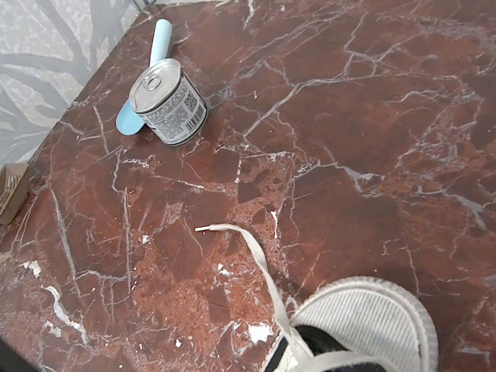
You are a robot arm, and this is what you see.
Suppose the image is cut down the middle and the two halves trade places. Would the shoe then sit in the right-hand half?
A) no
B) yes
A
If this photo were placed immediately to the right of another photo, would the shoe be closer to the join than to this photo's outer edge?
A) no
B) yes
A
